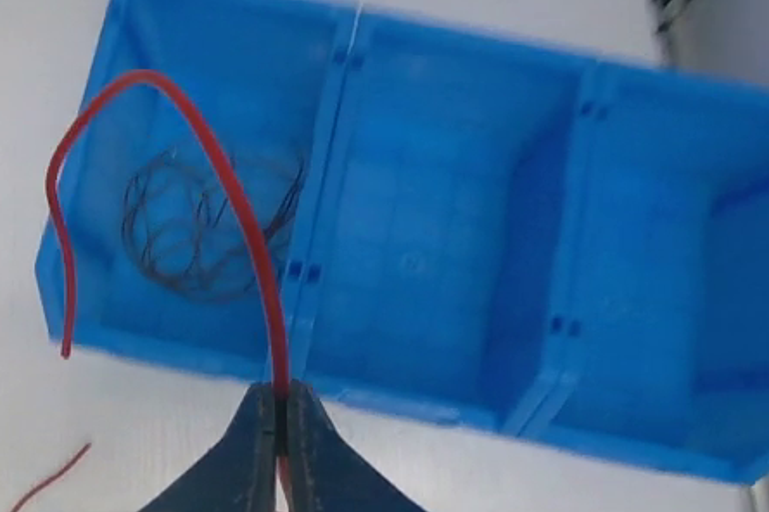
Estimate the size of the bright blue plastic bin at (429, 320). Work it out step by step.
Physical span ≈ 23.8 cm
Edges: (413, 415), (492, 41)
Apparent span = sqrt((492 - 413)^2 + (415 - 41)^2) = 382 px
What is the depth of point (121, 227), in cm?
49.3
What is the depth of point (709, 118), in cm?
42.8
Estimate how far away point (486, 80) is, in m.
0.44
